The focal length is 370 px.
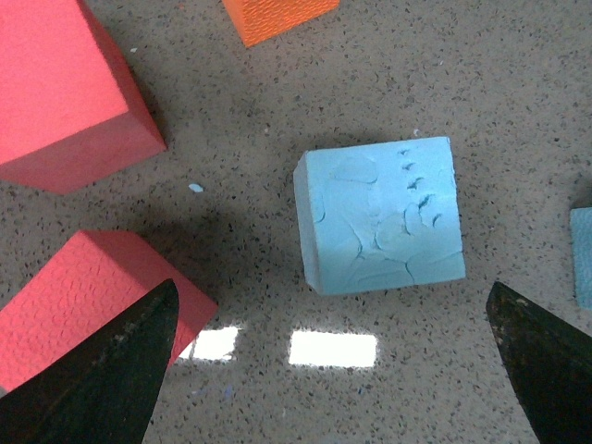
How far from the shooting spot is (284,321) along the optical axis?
196 millimetres

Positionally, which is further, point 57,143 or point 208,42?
point 208,42

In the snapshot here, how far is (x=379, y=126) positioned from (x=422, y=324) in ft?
0.37

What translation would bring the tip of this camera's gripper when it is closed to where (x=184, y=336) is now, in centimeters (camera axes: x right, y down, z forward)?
(-5.1, 2.1, 3.2)

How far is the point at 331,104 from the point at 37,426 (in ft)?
0.62

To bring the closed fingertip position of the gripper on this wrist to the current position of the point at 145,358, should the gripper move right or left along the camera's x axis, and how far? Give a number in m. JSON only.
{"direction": "left", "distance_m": 0.044}

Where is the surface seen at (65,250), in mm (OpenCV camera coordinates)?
(-83, 8, 131)

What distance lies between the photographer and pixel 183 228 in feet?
0.63

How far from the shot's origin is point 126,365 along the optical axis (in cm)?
7.4

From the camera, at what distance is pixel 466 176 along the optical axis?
8.35 inches

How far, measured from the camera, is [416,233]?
0.478 ft

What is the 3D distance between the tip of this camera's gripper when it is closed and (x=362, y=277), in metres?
0.04

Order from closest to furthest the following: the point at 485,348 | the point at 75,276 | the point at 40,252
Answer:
1. the point at 75,276
2. the point at 40,252
3. the point at 485,348

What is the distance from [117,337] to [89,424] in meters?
0.02

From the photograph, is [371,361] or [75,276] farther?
[371,361]

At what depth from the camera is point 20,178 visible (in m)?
0.15

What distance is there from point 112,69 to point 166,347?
0.366 feet

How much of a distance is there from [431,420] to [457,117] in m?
0.17

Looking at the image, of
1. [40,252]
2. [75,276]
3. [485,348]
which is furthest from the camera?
[485,348]

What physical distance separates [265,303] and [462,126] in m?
0.15

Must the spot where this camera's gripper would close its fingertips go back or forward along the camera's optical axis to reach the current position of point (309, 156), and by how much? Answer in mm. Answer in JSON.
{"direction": "forward", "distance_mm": 41}

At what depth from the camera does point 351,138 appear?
0.676 ft

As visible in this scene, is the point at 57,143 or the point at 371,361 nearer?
the point at 57,143

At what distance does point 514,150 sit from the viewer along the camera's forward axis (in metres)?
0.22

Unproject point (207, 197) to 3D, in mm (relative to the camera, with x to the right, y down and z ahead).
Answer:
(-46, -16, 195)

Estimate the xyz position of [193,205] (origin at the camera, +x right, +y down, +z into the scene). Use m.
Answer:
(-0.053, -0.011, 0.194)

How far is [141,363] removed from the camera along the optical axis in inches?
3.15
